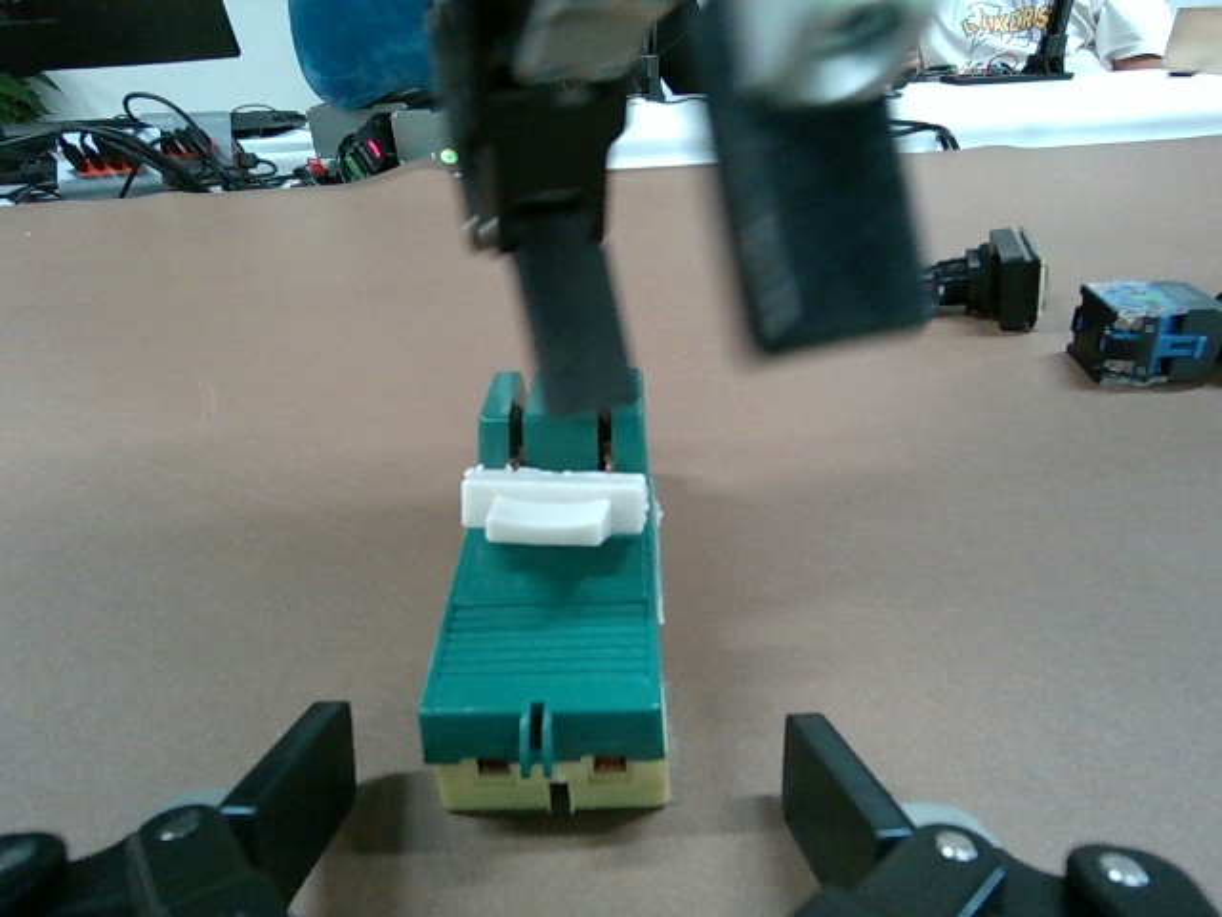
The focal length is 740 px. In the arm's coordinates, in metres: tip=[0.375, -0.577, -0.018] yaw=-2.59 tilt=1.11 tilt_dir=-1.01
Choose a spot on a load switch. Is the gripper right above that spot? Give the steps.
Load switch: pixel (552, 629)
Where the gripper would land: (570, 746)
Error right in the image ≈ -0.001 m
Error up in the image ≈ -0.003 m
Image right, in the arm's axes = (cos(yaw), sin(yaw)) = (cos(-2.59), sin(-2.59)) = (-0.852, -0.524)
Image up, in the arm's axes = (-sin(yaw), cos(yaw)) = (0.524, -0.852)
Move = error right * image right + error up * image up = -0.001 * (-0.852, -0.524) + (-0.003) * (0.524, -0.852) = (-0.001, 0.003) m
Target = tip + move = (0.375, -0.577) + (-0.001, 0.003) = (0.374, -0.574) m
Distance to move = sqrt((-0.001)^2 + 0.003^2) = 0.003 m
Lined up (within 0.02 m)? 0.003 < 0.02, so yes
